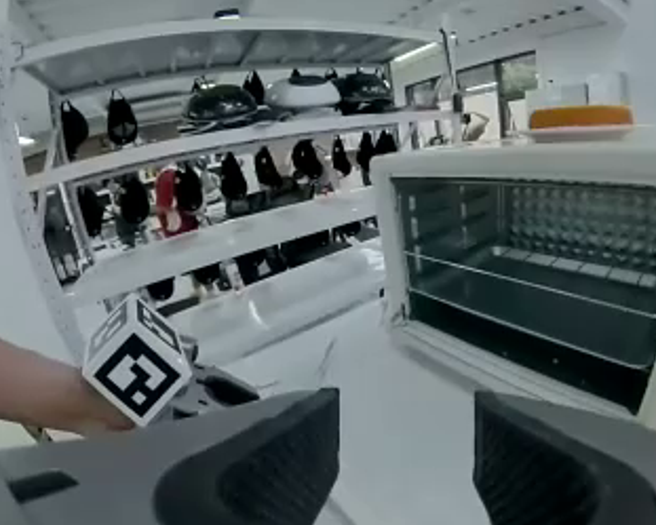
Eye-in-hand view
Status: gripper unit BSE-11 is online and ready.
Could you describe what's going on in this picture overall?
The view looks out between two dark gripper jaws over a white surface in a bright room. Metal shelving with many dark items stands at the back, and a white appliance with a glassy, dark interior is on the right. Someone's arm reaches in from the left beside a patterned cube.
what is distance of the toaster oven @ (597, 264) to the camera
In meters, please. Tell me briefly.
It's about 0.37 m away.
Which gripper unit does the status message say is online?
Unit BSE-11.
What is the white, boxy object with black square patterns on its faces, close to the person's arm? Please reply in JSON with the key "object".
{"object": "cube with fiducial markers"}
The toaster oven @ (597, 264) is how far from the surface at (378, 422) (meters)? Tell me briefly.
Roughly 0.39 m.
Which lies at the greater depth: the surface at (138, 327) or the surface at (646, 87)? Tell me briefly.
The surface at (646, 87) is further away.
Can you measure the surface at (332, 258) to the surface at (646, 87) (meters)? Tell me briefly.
3.99 m
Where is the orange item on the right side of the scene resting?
The orange item is on top of the white oven.
